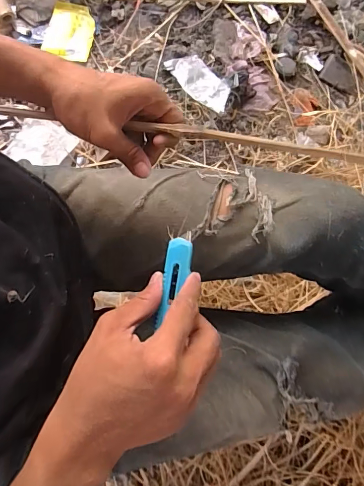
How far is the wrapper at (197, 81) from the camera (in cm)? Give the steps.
Endpoints: (166, 61), (224, 111)
Real span: about 16.1 cm
Span in the image = sqrt((224 - 166)^2 + (111 - 61)^2) = 77 px
Focal length: about 380 px
Depth = focal length * real span / span in the image = 380 * 16.1 / 77 = 79.5 cm
